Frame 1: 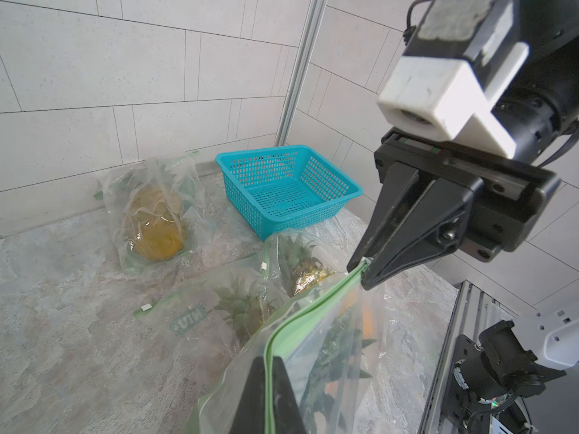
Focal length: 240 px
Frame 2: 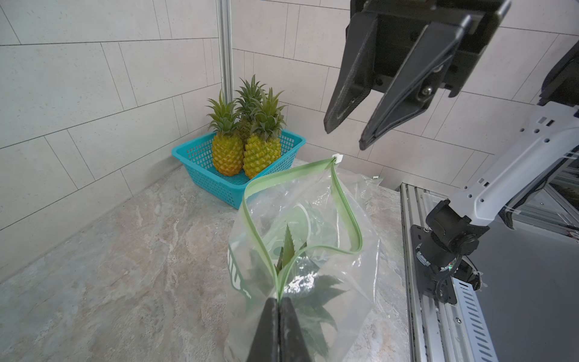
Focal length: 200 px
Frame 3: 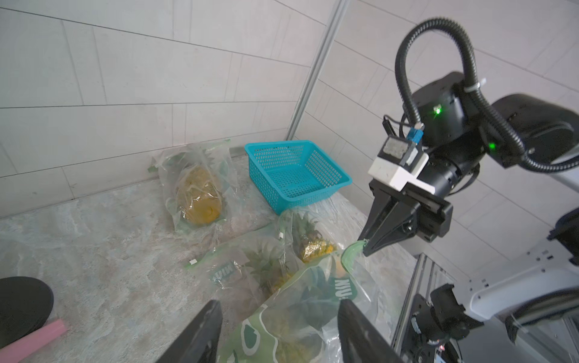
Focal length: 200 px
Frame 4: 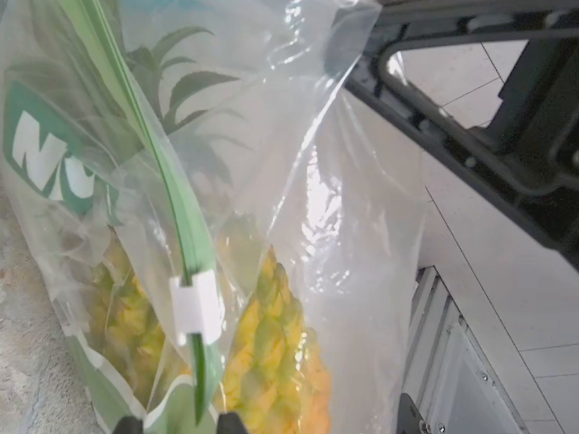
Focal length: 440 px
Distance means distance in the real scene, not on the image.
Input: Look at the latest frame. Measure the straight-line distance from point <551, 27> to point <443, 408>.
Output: 503 mm.
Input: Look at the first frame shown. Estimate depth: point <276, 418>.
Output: 62 mm.
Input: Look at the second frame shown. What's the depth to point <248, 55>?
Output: 716 mm.
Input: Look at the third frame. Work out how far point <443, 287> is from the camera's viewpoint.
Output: 483 mm.
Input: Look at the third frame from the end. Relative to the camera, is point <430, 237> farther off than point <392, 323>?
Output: Yes.
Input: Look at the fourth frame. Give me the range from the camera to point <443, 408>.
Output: 550 mm.
